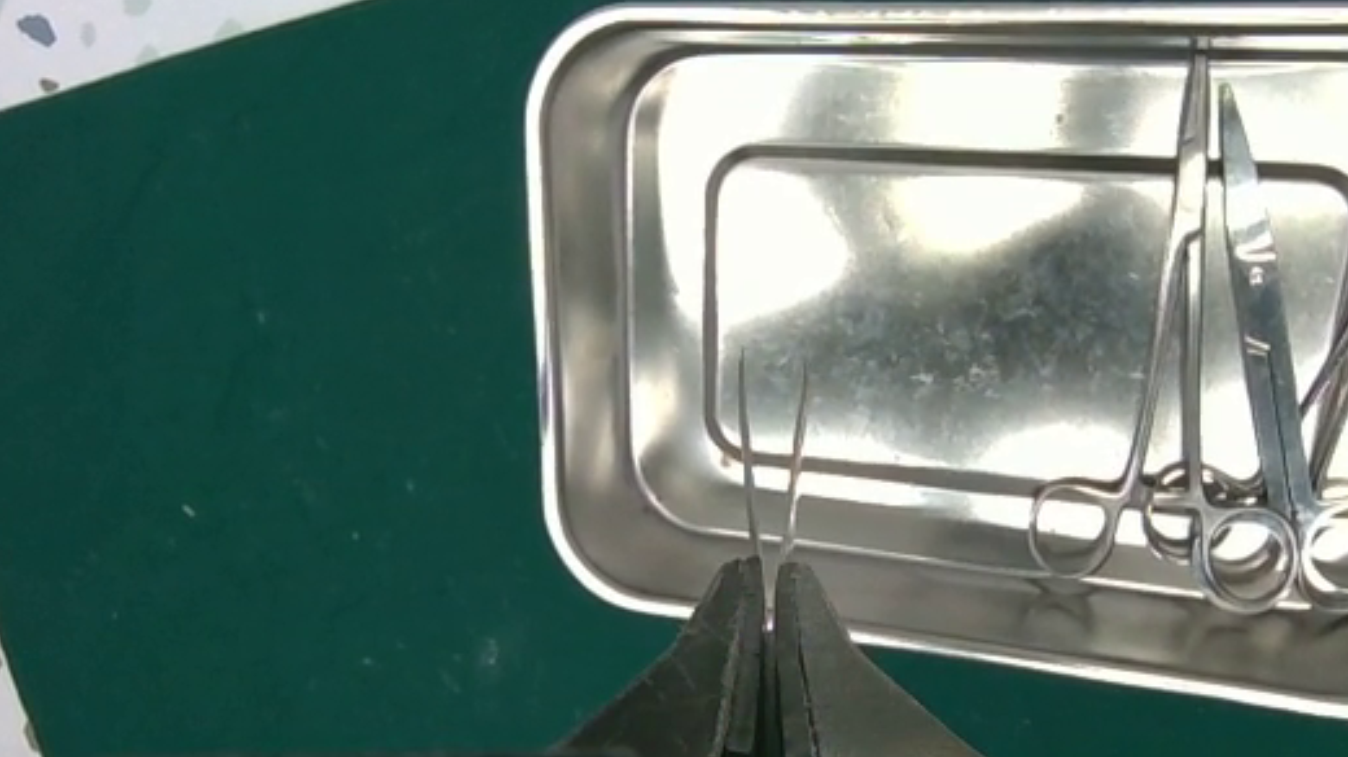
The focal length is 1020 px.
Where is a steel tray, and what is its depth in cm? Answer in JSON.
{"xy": [906, 200], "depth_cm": 27.9}
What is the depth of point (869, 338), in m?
0.293
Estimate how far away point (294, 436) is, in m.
0.360
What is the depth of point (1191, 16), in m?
0.209
